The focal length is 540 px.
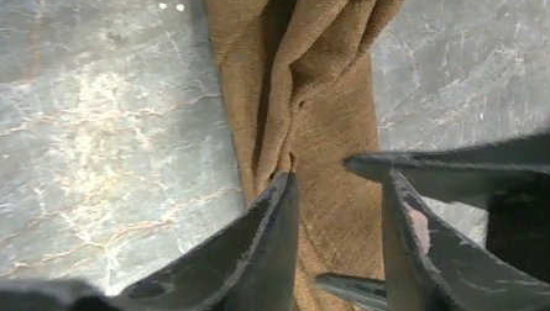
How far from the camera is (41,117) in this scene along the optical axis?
0.21 m

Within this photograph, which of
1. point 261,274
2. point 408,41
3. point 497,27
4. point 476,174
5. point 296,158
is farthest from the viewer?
point 497,27

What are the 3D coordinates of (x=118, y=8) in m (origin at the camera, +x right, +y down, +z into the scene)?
(-0.059, -0.056, 0.208)

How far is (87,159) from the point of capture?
22.5cm

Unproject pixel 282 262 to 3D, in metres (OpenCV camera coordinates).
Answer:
(0.002, 0.020, 0.102)

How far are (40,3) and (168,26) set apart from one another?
0.155ft

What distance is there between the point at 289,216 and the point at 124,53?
0.13m

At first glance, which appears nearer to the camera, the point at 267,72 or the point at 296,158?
the point at 267,72

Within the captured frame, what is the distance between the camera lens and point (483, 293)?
0.07 m

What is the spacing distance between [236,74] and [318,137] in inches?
2.23

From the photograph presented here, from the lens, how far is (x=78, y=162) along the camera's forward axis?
0.22 m

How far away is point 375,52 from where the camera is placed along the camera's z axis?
29.0 cm

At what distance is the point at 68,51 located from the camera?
20.5cm

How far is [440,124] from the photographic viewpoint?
0.35 metres

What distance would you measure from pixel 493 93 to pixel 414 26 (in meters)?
0.11

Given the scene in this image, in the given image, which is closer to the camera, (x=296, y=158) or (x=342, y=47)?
(x=342, y=47)

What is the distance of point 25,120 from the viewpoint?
207 millimetres

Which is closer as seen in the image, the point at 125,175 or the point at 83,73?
the point at 83,73

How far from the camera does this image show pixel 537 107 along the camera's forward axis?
41.8 centimetres

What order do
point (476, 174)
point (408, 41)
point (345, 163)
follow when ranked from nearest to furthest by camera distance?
point (476, 174)
point (345, 163)
point (408, 41)

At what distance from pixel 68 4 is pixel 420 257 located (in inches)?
6.51

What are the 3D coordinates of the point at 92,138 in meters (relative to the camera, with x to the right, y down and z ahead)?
(-0.072, -0.007, 0.223)
